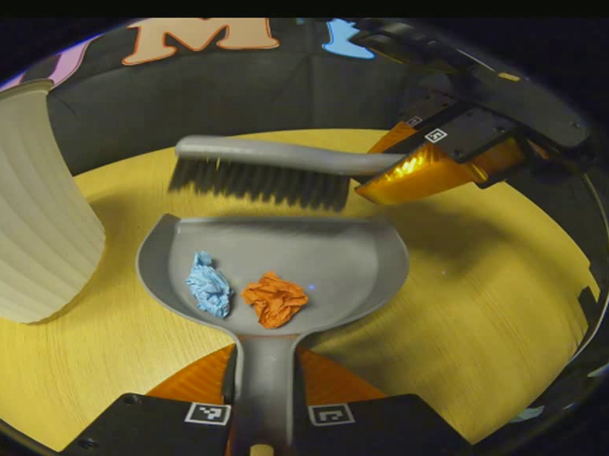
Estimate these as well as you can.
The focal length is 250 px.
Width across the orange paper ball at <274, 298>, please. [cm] Around 3.8cm
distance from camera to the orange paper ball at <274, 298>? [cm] Around 18.1cm
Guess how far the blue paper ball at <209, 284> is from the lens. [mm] Around 191mm
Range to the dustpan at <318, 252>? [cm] Around 22.0cm
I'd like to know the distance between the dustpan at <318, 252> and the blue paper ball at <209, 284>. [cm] Around 10.0cm
